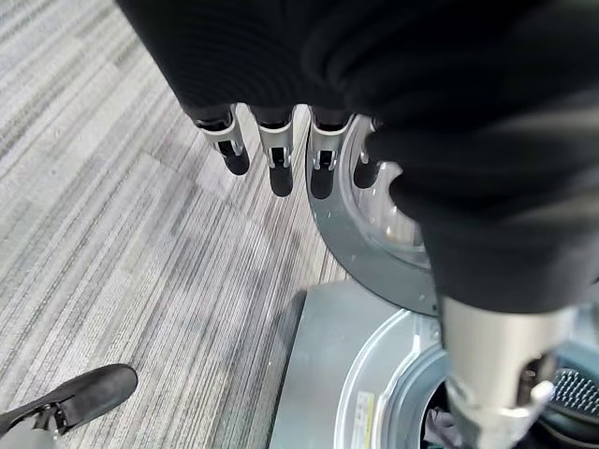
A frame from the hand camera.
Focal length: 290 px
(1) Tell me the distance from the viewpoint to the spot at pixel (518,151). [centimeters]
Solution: 4.1 centimetres
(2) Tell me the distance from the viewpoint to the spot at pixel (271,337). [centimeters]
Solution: 65.9 centimetres
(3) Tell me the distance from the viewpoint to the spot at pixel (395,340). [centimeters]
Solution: 47.5 centimetres
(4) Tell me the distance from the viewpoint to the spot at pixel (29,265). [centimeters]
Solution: 41.2 centimetres
